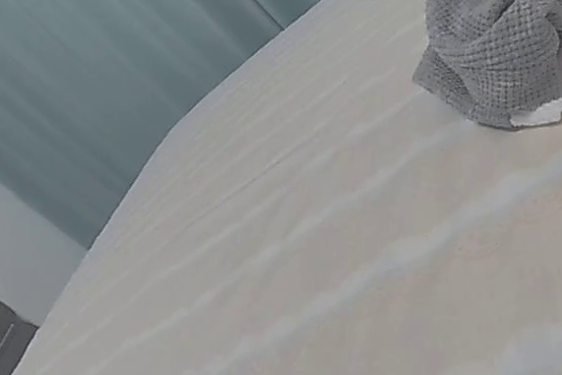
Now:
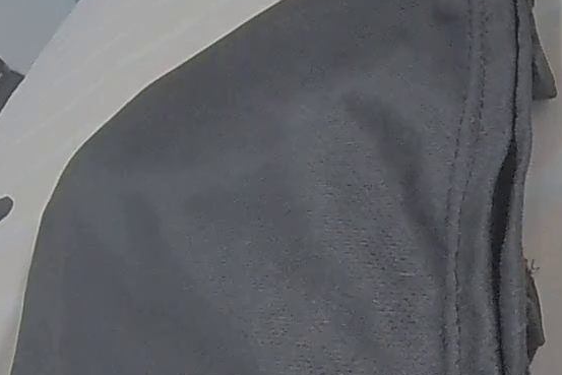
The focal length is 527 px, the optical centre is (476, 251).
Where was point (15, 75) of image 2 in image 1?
[26, 326]
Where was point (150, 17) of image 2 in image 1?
[117, 363]
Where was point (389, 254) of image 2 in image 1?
out of view
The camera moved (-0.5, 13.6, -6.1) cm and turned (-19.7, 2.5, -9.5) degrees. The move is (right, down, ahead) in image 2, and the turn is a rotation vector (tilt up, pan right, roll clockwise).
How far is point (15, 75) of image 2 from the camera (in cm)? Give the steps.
Same point in image 1: (26, 326)
Lens distortion: too large to triangulate
Estimated depth ~ 176.0 cm
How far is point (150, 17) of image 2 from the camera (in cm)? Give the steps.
Same point in image 1: (117, 363)
Lens distortion: too large to triangulate
Estimated depth ~ 43.7 cm
